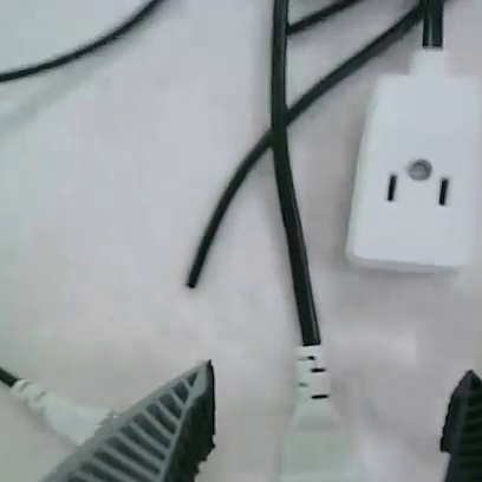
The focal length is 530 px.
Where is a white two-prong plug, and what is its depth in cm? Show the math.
Position in the image: (320, 457)
Opposite edges: (284, 442), (354, 449)
Size in the image = sqrt((354 - 284)^2 + (449 - 442)^2) = 70 px
Physical size: about 1.9 cm
Distance = focal length * physical size / size in the image = 530 * 1.9 / 70 = 14.4 cm
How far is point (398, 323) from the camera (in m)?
0.15
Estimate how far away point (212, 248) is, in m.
0.17
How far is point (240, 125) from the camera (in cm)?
16.6
